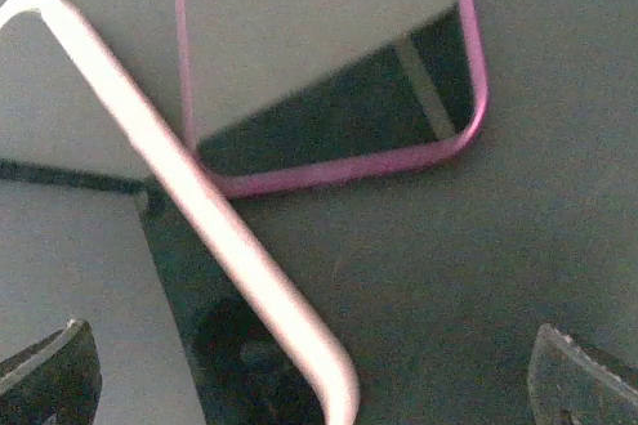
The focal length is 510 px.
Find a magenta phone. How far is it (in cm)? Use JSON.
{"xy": [333, 68], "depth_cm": 11.8}
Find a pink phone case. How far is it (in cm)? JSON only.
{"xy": [410, 159], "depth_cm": 11.0}
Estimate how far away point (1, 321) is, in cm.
14.6
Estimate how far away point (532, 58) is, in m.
0.108
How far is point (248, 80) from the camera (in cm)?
12.5
